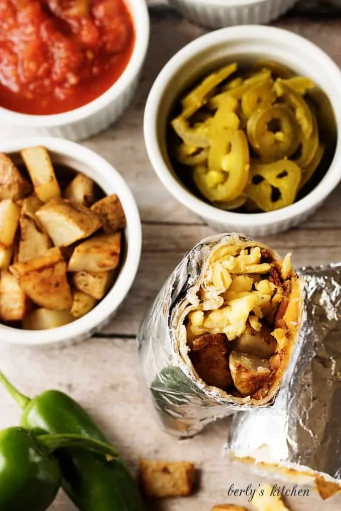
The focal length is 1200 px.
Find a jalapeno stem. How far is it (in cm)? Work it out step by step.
Position in the image: (77, 443)
Opposite edges: (37, 438), (116, 451)
Size in pixels = √((116 − 37)² + (451 − 438)²) = 80 px
Physical size ≈ 3.6 cm
Depth = focal length × physical size / size in pixels = 1200 × 3.6 / 80 = 54.0 cm
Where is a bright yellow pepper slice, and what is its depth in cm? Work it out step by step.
Position in the image: (227, 172)
Opposite edges: (209, 200), (245, 136)
Size in pixels = √((245 − 209)² + (200 − 136)²) = 73 px
Physical size ≈ 3.4 cm
Depth = focal length × physical size / size in pixels = 1200 × 3.4 / 73 = 55.9 cm
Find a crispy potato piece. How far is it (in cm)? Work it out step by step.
Position in the image: (31, 231)
Opposite edges: (30, 196), (32, 258)
Size in pixels = √((32 − 30)² + (258 − 196)²) = 62 px
Physical size ≈ 2.9 cm
Depth = focal length × physical size / size in pixels = 1200 × 2.9 / 62 = 56.1 cm
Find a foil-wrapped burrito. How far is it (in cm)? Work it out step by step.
Position in the image: (220, 331)
Opposite edges: (171, 431), (265, 246)
Size in pixels = √((265 − 171)² + (431 − 246)²) = 208 px
Physical size ≈ 8.1 cm
Depth = focal length × physical size / size in pixels = 1200 × 8.1 / 208 = 46.7 cm
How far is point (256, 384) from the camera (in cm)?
45.6
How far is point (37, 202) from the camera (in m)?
0.561
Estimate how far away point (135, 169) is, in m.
0.599
